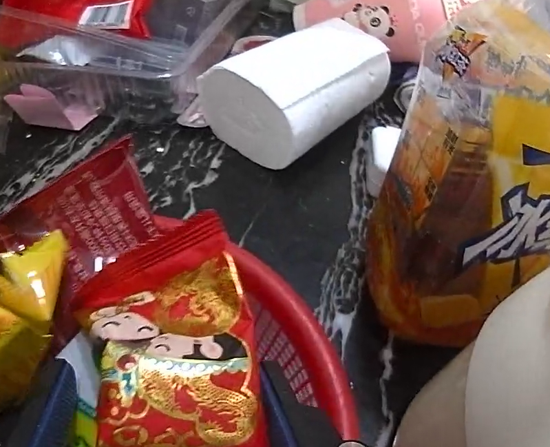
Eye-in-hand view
**Question:** Which object has the greater depth, the point at (138,40) or the point at (405,334)? Return JSON.
**Answer:** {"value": "point at (138,40)"}

**Question:** how far is the point at (138,40) from the point at (341,32) in real life
Give it in cm. Roughly is fine. Return JSON.
**Answer:** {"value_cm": 15}

**Question:** How far is the point at (506,401) from where the picture was taken? Give it in cm. Roughly is fine. Return JSON.
**Answer:** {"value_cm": 9}

**Question:** camera to the point at (291,110) distance pls
Give it in cm. Roughly is fine. Return JSON.
**Answer:** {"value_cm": 24}

